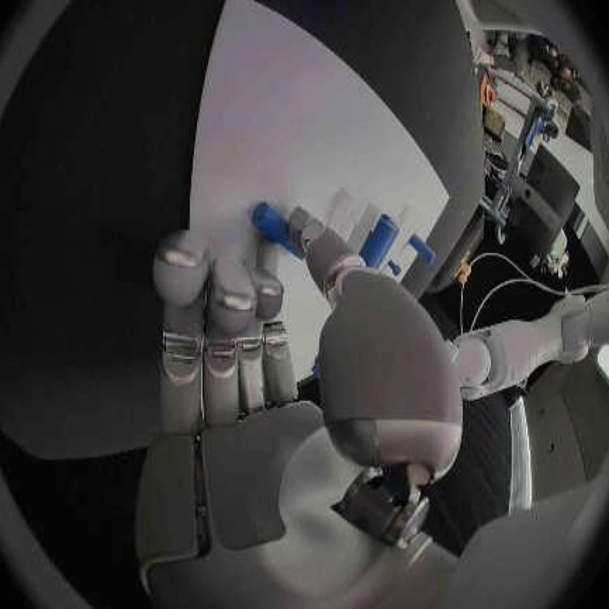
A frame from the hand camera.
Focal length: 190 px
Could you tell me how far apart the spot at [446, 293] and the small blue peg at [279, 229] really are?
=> About 3166 mm.
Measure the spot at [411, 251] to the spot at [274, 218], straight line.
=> About 286 mm.
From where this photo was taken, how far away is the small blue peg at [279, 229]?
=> About 121 mm.
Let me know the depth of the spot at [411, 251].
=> About 305 mm.
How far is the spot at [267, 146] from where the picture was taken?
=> About 94 mm.
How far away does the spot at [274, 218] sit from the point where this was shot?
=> About 116 mm.
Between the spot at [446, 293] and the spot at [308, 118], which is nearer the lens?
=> The spot at [308, 118].
